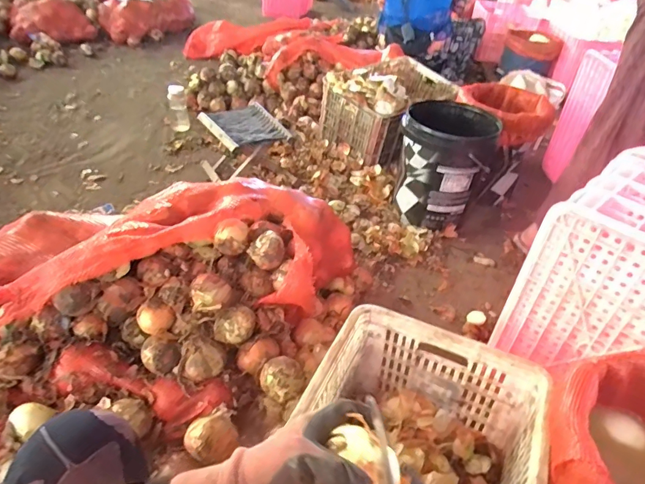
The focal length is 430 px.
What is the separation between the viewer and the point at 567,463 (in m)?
0.55

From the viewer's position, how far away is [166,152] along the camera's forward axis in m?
1.71

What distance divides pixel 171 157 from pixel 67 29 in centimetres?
108.7

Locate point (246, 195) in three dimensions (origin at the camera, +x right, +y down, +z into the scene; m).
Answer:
(-0.186, -0.115, 1.051)

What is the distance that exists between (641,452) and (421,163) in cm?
89.0

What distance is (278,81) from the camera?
200.6 centimetres

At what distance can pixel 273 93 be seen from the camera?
2.04m

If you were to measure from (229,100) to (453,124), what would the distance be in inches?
41.50

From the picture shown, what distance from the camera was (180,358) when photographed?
0.82 m

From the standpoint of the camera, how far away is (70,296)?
790 millimetres

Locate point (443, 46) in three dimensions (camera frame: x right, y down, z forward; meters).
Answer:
(0.631, -1.016, 2.222)

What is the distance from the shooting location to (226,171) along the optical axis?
163.2 cm

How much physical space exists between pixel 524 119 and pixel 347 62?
0.97 m

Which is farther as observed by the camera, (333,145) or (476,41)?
(476,41)

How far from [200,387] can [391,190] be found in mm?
1013

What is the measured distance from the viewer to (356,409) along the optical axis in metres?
0.43

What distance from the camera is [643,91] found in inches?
39.86

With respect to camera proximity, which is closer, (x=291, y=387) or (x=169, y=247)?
(x=291, y=387)

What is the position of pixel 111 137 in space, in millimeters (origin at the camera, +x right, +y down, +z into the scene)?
(-841, -416, 1706)

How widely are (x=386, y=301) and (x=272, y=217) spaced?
43.0 centimetres

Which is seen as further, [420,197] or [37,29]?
[37,29]

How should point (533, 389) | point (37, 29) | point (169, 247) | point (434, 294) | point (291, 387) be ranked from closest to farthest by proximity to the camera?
point (533, 389), point (291, 387), point (169, 247), point (434, 294), point (37, 29)

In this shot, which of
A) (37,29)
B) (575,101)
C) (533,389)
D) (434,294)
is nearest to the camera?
(533,389)
